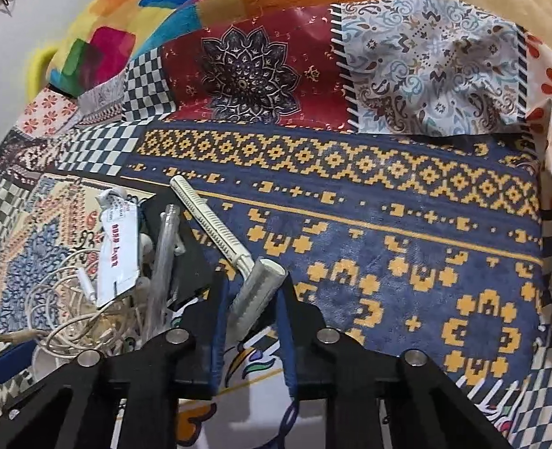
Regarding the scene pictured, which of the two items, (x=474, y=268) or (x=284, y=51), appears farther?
(x=284, y=51)

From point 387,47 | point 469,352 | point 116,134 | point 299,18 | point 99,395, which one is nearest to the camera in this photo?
point 99,395

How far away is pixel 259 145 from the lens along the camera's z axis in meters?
0.174

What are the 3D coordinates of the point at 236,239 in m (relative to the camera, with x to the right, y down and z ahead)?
(-0.019, 0.007, 0.139)

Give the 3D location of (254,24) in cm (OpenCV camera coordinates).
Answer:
(-1.5, -18.5, 21.9)

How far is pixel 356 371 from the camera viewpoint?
2.60 inches

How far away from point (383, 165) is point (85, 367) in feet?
0.516

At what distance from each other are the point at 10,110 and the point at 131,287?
1278mm

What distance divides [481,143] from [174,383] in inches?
9.12

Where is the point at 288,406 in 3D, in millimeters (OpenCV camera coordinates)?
(7, 77, 104)

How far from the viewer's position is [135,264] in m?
0.115

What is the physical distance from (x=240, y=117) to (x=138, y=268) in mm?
200

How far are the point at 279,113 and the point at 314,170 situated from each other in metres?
0.124

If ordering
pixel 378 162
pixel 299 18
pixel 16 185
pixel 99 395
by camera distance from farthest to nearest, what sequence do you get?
1. pixel 16 185
2. pixel 299 18
3. pixel 378 162
4. pixel 99 395

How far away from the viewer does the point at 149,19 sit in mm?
356

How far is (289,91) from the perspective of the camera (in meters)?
0.242

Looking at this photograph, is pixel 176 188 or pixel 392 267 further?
pixel 176 188

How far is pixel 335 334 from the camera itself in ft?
0.267

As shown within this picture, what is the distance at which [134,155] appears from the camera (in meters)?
0.208

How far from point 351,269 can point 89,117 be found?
55.1cm

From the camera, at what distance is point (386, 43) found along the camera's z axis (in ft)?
0.565

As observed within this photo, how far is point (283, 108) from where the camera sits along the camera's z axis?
0.253 m

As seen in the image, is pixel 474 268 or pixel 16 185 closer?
pixel 474 268
